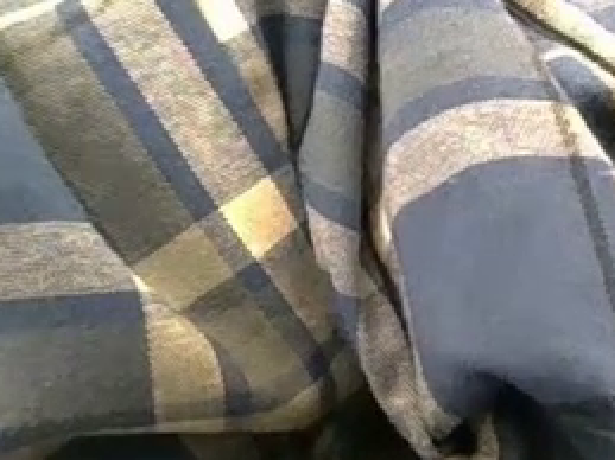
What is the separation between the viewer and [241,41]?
9.0cm

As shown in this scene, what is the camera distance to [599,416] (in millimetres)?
65

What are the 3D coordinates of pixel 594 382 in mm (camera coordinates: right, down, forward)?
(25, 14, 65)

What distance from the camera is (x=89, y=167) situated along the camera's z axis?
0.299 feet

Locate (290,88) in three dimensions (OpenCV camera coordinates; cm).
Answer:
(-0.2, -1.6, 9.3)

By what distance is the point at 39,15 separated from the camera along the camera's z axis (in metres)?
0.094

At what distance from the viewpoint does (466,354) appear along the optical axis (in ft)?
0.229

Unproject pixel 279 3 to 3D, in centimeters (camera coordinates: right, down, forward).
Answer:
(-0.3, -2.6, 9.3)

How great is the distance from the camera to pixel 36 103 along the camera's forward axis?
0.093 meters

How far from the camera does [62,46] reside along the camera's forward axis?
0.304 feet

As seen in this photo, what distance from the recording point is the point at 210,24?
90mm

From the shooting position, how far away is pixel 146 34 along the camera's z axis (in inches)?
3.57
